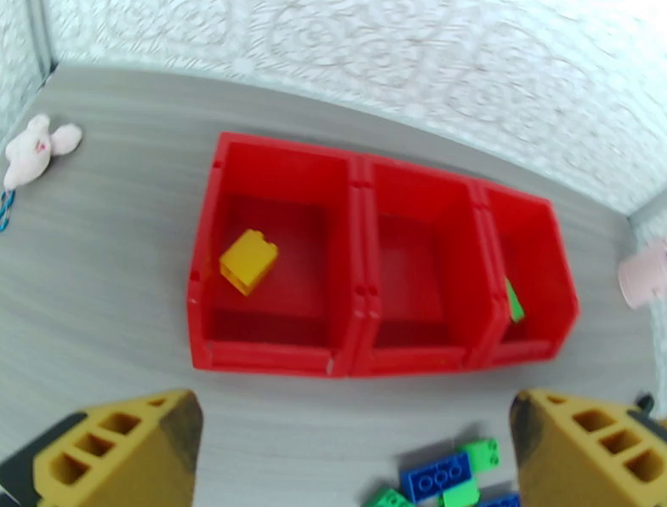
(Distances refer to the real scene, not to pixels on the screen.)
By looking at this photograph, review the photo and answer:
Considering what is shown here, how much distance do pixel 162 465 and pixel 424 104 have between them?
48.5 centimetres

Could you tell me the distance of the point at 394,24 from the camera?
0.338m

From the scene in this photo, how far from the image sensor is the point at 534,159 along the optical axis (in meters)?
0.504

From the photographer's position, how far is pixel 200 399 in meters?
0.256

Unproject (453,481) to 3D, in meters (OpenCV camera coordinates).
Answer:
(0.108, 0.214, 0.263)

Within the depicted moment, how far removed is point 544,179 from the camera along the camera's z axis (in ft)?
1.633

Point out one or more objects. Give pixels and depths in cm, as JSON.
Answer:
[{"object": "red tray", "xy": [360, 252], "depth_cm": 25.8}]

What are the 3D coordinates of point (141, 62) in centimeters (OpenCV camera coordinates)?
(-27.8, -26.8, 39.0)

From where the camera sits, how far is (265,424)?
262mm

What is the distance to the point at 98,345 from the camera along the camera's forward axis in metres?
0.244

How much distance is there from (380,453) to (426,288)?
169 millimetres

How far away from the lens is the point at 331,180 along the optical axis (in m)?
0.317

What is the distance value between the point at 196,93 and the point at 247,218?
188 mm

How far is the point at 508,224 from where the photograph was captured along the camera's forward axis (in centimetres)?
38.5

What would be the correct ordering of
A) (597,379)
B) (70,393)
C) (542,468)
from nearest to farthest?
(542,468) → (70,393) → (597,379)

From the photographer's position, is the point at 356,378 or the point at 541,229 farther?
the point at 541,229

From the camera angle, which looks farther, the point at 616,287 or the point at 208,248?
the point at 616,287

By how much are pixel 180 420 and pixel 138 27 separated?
48.1 centimetres
